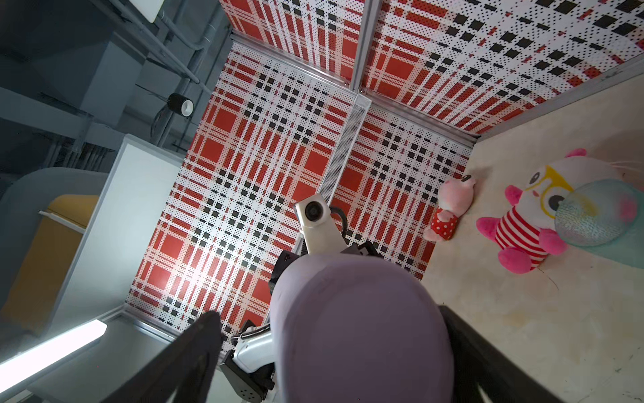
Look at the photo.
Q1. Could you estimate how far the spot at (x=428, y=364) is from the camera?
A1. 3.0 inches

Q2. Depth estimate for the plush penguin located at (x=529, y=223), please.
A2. 14.3 inches

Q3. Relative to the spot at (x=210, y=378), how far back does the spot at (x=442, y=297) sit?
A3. 20.2 inches

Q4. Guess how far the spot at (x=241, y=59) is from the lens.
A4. 32.8 inches

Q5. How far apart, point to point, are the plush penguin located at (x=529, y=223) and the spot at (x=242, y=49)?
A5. 38.0 inches

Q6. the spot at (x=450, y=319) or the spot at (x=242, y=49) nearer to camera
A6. the spot at (x=450, y=319)

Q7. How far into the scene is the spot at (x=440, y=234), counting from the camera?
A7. 25.6 inches

